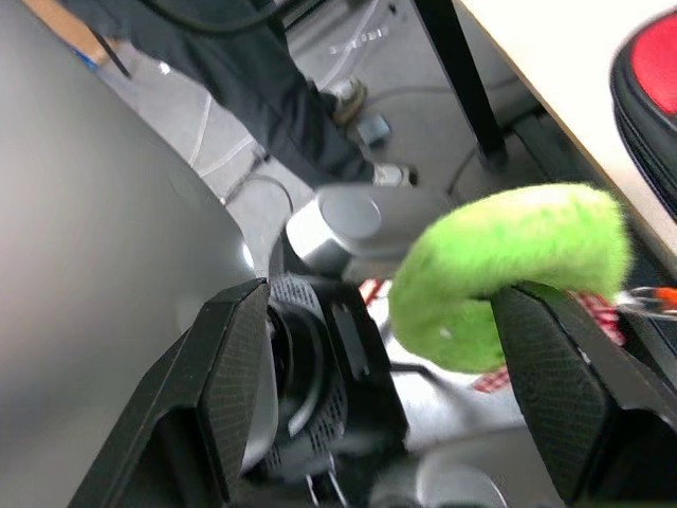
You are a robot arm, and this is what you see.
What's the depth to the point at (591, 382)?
6.4 cm
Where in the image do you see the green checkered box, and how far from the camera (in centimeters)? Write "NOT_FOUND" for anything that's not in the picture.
NOT_FOUND
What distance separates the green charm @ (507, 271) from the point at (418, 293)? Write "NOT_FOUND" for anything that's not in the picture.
2.3 cm
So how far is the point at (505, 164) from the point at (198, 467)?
106.0 cm
